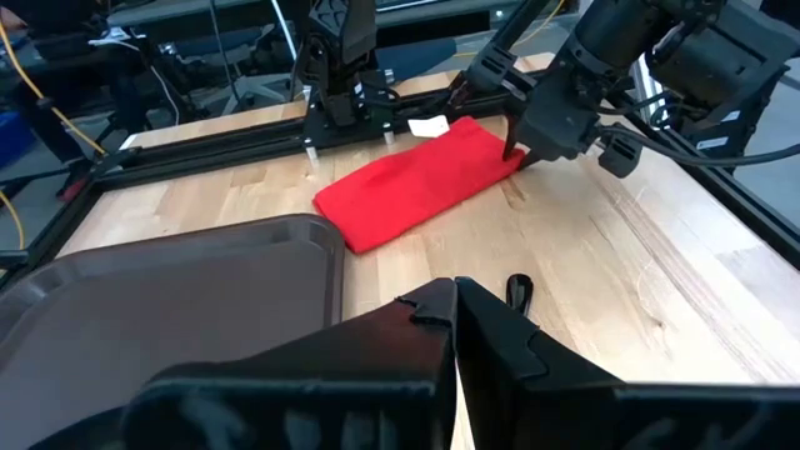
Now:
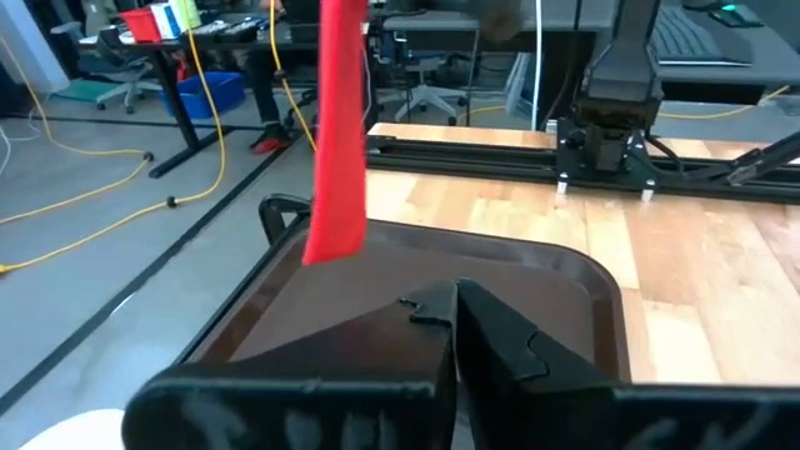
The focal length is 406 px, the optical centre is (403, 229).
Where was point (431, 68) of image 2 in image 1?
[243, 57]
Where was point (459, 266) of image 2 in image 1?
[200, 268]
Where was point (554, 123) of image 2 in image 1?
[308, 89]
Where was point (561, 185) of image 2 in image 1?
[310, 151]
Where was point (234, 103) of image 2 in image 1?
[24, 148]
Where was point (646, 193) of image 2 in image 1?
[388, 135]
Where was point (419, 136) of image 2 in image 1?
[174, 139]
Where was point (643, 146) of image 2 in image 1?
[385, 91]
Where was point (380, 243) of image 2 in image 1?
[115, 270]
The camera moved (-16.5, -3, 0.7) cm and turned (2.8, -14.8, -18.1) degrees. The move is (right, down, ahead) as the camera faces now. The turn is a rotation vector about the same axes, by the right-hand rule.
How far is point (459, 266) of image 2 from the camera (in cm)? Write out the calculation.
Match in image 1: (200, 268)
Lens distortion: small
Corrected for the turn = (200, 268) rotated by (-2.8, 14.8, 18.1) degrees = (312, 240)
Disparity in x = 312 - 459 = -147 px
Pixels from centre = 312 - 403 = -91 px
Depth = (focal length * move right - pixels from centre * move ahead) / disparity = (406 * (-16.5) - (-91) * 0.7) / (-147) = (-6699 - (-63.7)) / (-147) = -6635.3 / (-147) = 45.1 cm
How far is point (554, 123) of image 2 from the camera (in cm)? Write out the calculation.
Match in image 1: (308, 89)
Lens distortion: small
Corrected for the turn = (308, 89) rotated by (-2.8, 14.8, 18.1) degrees = (457, 107)
Disparity in x = 457 - 554 = -97 px
Pixels from centre = 457 - 403 = 54 px
Depth = (focal length * move right - pixels from centre * move ahead) / disparity = (406 * (-16.5) - 54 * 0.7) / (-97) = (-6699 - 37.8) / (-97) = -6736.8 / (-97) = 69.5 cm
